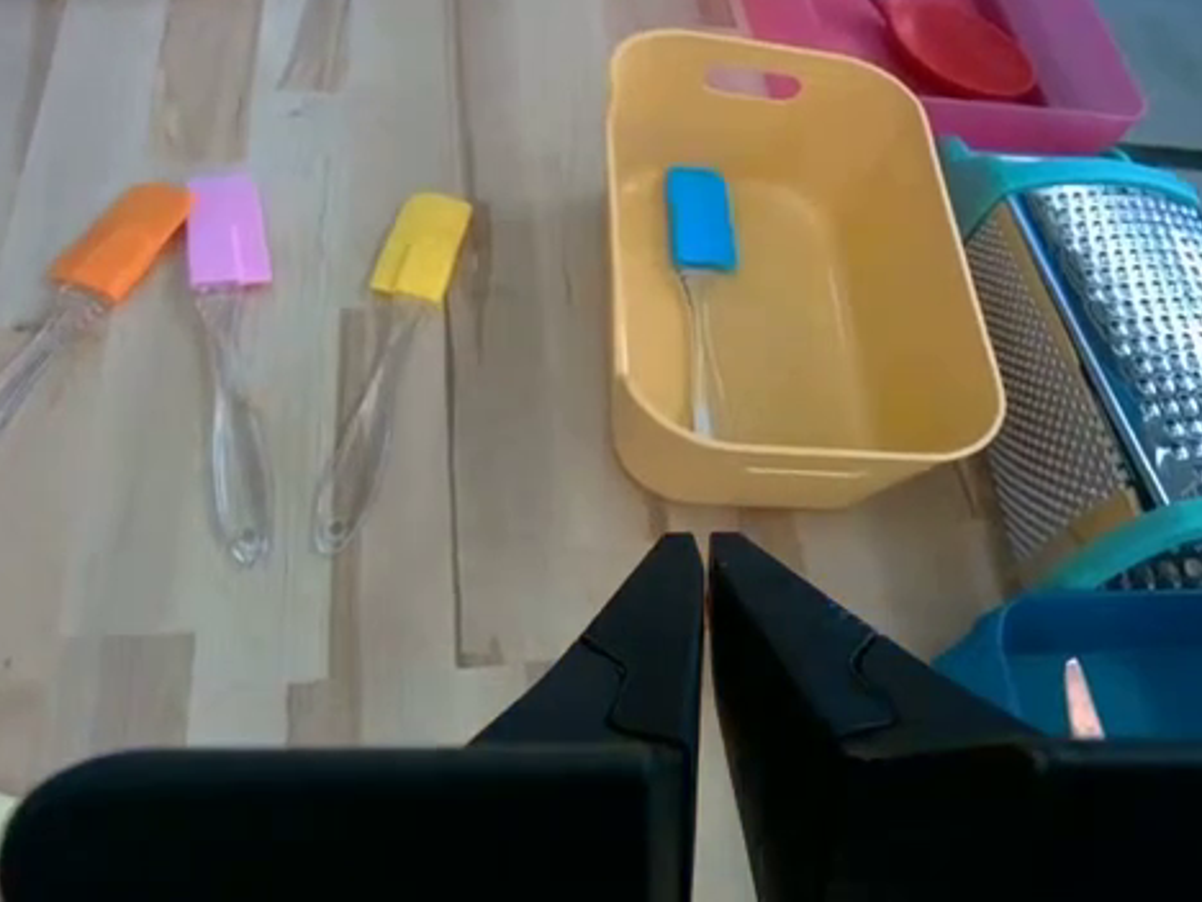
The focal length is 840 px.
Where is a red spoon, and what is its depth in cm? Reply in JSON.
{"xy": [964, 55], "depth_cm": 50.4}
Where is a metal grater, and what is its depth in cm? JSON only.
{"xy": [1182, 399], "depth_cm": 29.4}
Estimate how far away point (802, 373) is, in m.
0.389
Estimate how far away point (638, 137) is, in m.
0.392
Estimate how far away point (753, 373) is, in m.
0.384
